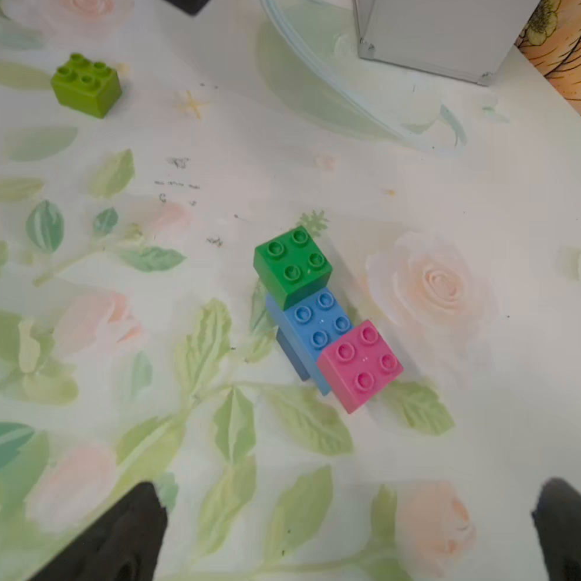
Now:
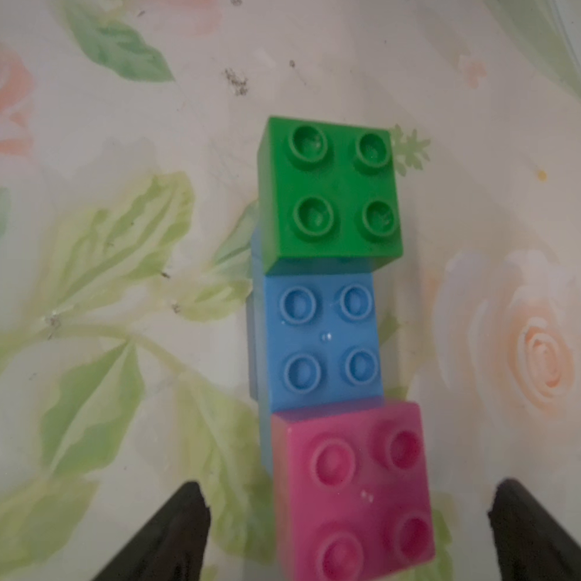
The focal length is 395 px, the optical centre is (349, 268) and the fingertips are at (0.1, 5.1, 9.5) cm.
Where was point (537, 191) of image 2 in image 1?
[394, 202]
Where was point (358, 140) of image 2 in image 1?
[292, 236]
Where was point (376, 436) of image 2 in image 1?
[357, 336]
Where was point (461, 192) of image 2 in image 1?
[354, 226]
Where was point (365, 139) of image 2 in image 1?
[295, 234]
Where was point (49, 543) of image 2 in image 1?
[248, 491]
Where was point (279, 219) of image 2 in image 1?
[279, 280]
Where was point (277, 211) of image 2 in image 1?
[277, 278]
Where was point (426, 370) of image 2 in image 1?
[382, 322]
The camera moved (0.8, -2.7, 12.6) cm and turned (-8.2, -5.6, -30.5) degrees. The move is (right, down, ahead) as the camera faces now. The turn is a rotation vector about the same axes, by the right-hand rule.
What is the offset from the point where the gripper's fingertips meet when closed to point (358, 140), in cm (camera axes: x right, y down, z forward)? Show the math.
In image 1: (292, 236)
Lens distortion: small, but non-square pixels can throw off triangulation
Depth ~ 10.2 cm
Right of the camera ~ 0.2 cm
Down from the camera ~ -3.1 cm
Offset = (right, down, depth) - fingertips = (0.2, -3.1, 10.2) - (0.1, 5.1, 9.5) = (0.1, -8.2, 0.7) cm
Between the fingers? no
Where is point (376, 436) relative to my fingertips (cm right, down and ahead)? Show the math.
In image 1: (357, 336)
Lens distortion: small
Corrected for the turn = (357, 336) rotated by (8.2, 5.6, 30.5) degrees = (373, 286)
Shift in y = 286 - 436 = -150 px
Pixels from centre = 286 - 268 = 18 px
Depth = (focal length * move down - pixels from centre * move ahead) / shift = (395 * (-2.7) - 18 * 12.6) / (-150) = (-1066.5 - 226.8) / (-150) = -1293.3 / (-150) = 8.6 cm
Right of the camera ~ 0.6 cm
Down from the camera ~ 3.4 cm
Offset = (right, down, depth) - fingertips = (0.6, 3.4, 8.6) - (0.1, 5.1, 9.5) = (0.5, -1.7, -0.9) cm
Between the fingers? no
